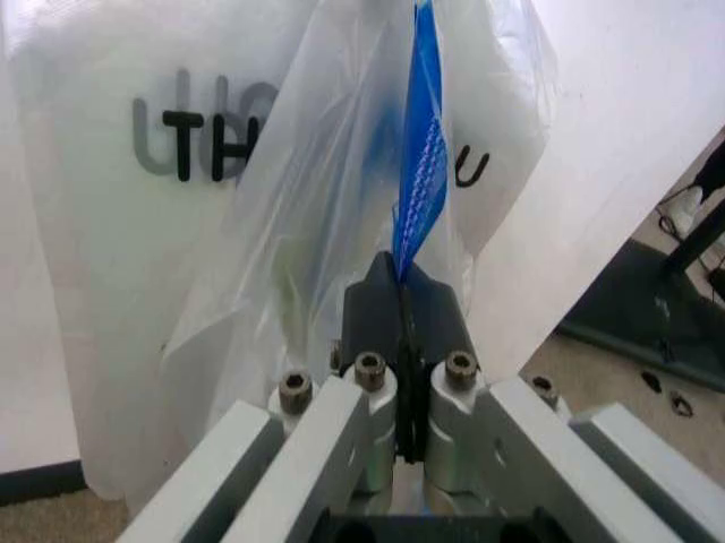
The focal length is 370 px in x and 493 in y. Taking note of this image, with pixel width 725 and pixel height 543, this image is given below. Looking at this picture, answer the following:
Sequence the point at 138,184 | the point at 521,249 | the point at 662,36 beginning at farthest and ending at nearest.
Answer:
the point at 521,249, the point at 662,36, the point at 138,184

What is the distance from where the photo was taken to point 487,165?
0.31m

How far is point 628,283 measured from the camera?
3.820 feet

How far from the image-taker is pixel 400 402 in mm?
99

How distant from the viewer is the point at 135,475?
0.29 m

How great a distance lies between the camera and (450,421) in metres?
0.09

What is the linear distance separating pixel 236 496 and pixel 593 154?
0.48 meters

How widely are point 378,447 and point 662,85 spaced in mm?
484

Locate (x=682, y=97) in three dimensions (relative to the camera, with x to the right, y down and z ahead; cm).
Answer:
(36.9, -15.2, 41.9)

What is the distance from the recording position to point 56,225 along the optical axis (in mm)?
181

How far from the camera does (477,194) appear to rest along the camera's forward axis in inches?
12.71

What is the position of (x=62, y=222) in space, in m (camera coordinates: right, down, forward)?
(-0.147, -0.020, 0.181)

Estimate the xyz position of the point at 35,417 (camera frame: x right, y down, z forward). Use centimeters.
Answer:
(-32.7, 10.8, 37.0)

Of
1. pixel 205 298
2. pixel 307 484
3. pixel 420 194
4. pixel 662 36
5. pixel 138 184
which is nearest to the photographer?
pixel 307 484

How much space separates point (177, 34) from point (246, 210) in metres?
0.08

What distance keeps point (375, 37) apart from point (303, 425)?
0.18m

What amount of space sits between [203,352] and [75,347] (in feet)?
0.23

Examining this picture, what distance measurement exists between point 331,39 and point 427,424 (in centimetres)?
16.4

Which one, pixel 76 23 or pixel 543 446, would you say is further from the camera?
pixel 76 23

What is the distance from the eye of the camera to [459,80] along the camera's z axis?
25.5 cm

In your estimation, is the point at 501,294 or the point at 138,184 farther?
the point at 501,294

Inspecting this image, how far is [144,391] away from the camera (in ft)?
0.84
